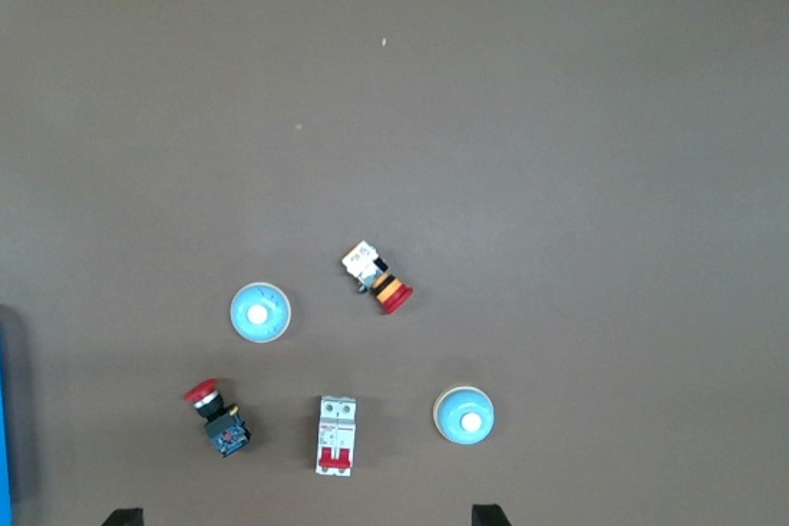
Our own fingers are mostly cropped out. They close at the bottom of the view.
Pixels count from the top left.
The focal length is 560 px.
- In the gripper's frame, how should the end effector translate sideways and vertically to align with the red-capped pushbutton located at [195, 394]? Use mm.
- Move 139 mm to the left and 70 mm down.
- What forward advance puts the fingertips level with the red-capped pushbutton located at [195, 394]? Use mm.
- I'd say 405 mm.
